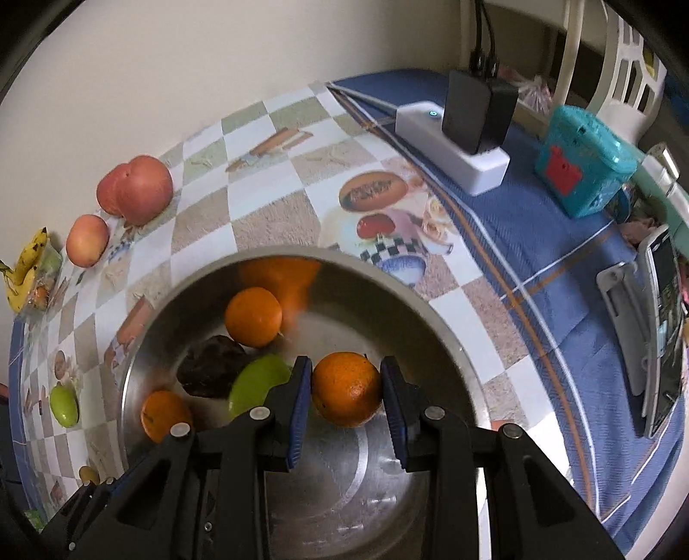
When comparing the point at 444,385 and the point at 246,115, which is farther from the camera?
the point at 246,115

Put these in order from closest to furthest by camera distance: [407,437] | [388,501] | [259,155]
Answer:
[407,437]
[388,501]
[259,155]

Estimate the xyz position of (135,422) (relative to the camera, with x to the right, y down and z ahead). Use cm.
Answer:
(-15.1, 9.1, 13.0)

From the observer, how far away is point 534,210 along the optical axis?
172mm

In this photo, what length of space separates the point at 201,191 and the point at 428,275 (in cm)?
24.1

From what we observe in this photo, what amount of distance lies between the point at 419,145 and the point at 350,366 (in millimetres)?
211

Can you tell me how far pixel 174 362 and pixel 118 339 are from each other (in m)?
0.093

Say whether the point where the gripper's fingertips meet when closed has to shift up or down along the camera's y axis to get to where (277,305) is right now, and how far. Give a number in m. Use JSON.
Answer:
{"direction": "up", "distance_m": 0.031}

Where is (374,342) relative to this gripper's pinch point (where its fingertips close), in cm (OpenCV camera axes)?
(1.7, -1.0, 2.2)

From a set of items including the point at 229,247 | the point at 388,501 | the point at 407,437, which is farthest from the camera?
the point at 229,247

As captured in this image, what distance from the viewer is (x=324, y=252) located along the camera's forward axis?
14.8 centimetres

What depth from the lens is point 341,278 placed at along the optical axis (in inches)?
5.81

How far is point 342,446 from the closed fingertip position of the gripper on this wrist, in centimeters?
5.1

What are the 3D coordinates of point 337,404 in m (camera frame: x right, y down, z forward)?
(-0.002, 0.045, 0.104)

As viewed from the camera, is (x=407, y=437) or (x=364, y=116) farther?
(x=364, y=116)

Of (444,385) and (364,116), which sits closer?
(444,385)

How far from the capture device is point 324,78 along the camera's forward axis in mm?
307

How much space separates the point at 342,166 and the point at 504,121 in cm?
14.1

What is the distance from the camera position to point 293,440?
0.239 ft

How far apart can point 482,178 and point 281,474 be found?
0.255 meters

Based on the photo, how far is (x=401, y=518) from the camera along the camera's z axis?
0.358 ft

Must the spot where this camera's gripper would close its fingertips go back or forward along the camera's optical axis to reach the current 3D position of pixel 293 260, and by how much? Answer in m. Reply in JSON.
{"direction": "forward", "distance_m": 0.023}

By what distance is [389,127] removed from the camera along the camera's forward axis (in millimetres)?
239

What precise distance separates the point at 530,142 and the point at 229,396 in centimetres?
37.5

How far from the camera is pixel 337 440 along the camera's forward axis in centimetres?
13.7

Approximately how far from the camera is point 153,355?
0.497ft

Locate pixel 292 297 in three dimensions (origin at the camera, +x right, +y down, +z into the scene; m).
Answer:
(-0.032, 0.001, 0.165)
